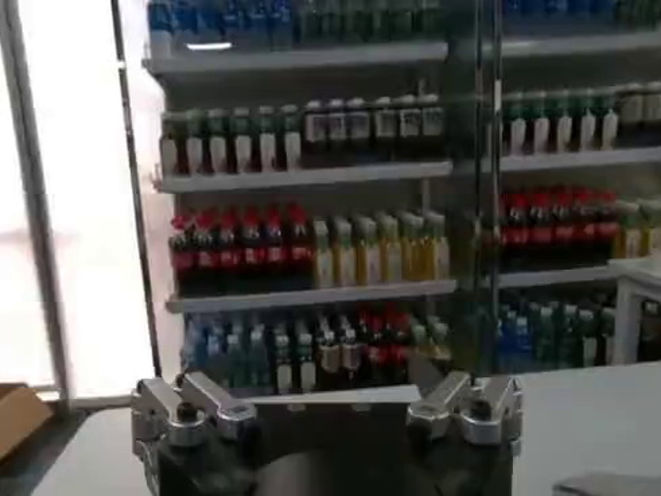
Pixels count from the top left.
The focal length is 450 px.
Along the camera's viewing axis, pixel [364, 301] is 1.57m out.
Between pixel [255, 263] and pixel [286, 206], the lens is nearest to pixel [255, 263].
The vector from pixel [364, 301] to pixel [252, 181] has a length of 0.58m.
